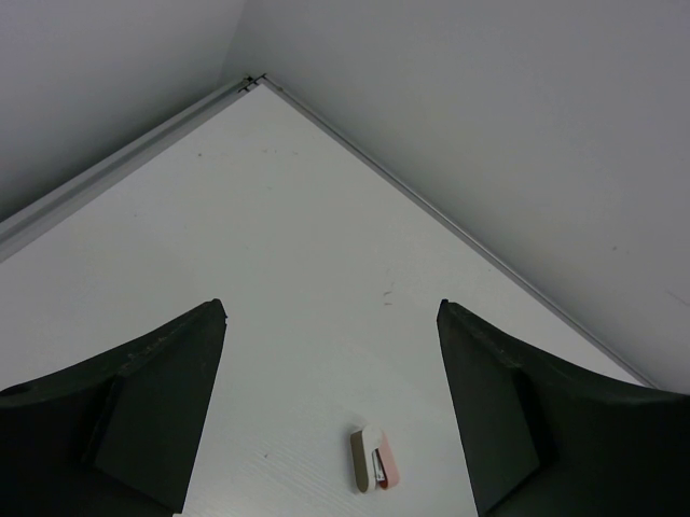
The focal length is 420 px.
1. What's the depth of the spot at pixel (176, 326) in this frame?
11.8 centimetres
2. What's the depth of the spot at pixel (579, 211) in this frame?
72.8 centimetres
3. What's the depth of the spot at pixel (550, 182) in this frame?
71.5 centimetres
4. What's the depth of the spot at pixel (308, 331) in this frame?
50.4 centimetres
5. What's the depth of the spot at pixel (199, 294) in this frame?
46.1 centimetres
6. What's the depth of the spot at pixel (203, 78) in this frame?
75.8 centimetres
